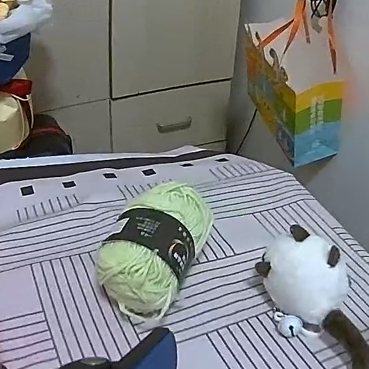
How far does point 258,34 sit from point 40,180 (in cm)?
53.0

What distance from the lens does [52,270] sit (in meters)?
0.45

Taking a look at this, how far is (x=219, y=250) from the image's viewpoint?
19.04 inches

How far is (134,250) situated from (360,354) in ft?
0.66

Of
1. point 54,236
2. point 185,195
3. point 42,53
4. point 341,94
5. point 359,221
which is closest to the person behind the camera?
point 185,195

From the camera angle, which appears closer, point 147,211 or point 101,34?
point 147,211

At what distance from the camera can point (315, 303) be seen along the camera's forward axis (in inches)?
14.89

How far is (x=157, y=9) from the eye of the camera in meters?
1.09

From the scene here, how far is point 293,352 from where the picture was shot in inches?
14.90

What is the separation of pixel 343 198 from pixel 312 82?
26.7 cm

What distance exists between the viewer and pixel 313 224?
0.54 meters

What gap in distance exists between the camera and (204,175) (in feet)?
2.03

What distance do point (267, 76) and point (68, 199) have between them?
1.662ft

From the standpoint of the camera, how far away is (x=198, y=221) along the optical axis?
16.98 inches

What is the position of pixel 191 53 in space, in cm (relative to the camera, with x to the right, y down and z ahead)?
(0.9, -33.5, 119.5)

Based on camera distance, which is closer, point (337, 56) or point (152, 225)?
point (152, 225)

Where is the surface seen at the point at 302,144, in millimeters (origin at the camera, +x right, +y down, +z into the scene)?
(226, -78, 902)

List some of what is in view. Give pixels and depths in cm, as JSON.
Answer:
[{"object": "colourful paper bag", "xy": [303, 100], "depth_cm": 81.9}, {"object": "striped tablecloth", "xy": [47, 292], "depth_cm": 42.7}, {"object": "green yarn ball", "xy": [147, 256], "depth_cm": 37.6}]
